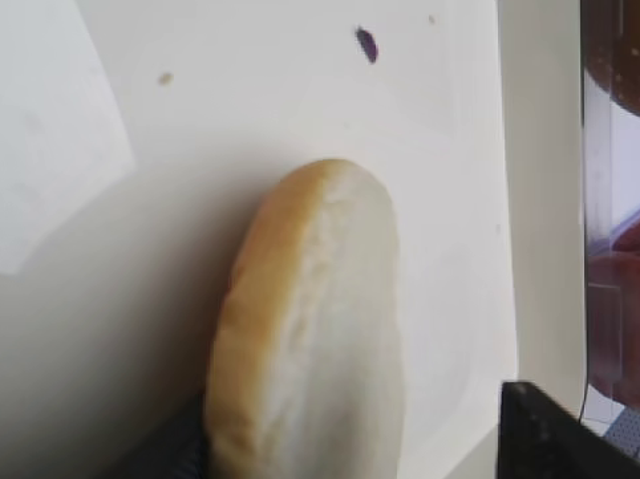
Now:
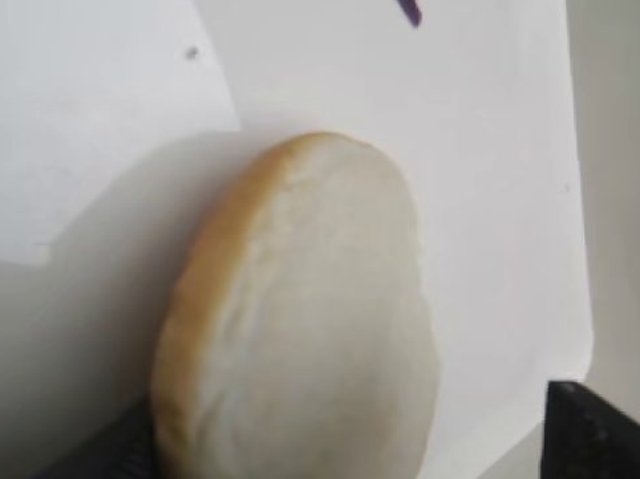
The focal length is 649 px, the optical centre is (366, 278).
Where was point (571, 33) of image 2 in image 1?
[504, 76]
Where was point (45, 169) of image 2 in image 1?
[11, 192]
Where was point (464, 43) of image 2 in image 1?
[414, 80]
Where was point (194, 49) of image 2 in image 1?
[168, 74]
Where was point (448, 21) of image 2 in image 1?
[401, 59]
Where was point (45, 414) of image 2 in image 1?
out of view
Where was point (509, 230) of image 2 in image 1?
[449, 259]
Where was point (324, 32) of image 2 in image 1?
[291, 63]
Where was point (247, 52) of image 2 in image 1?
[218, 78]
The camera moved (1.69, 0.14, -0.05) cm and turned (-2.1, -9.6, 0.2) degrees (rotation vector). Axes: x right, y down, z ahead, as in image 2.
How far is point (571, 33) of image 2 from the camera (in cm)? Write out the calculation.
In image 1: (504, 76)
Lens distortion: small
With the camera's turn undone = (504, 76) rotated by (2.1, 9.6, -0.2) degrees = (625, 37)
Parallax in x = 625 - 571 = 54 px
Pixels from centre = 625 - 366 = 259 px
Depth = (focal length * move right - pixels from centre * move ahead) / parallax = (649 * 1.69 - 259 * (-0.05)) / 54 = (1096.81 - (-12.95)) / 54 = 1109.76 / 54 = 20.6 cm
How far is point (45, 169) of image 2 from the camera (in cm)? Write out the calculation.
In image 1: (11, 192)
Lens distortion: small
With the camera's turn undone = (11, 192) rotated by (2.1, 9.6, -0.2) degrees = (140, 176)
Parallax in x = 140 - 45 = 95 px
Pixels from centre = 140 - 366 = -226 px
Depth = (focal length * move right - pixels from centre * move ahead) / parallax = (649 * 1.69 - (-226) * (-0.05)) / 95 = (1096.81 - 11.3) / 95 = 1085.51 / 95 = 11.4 cm
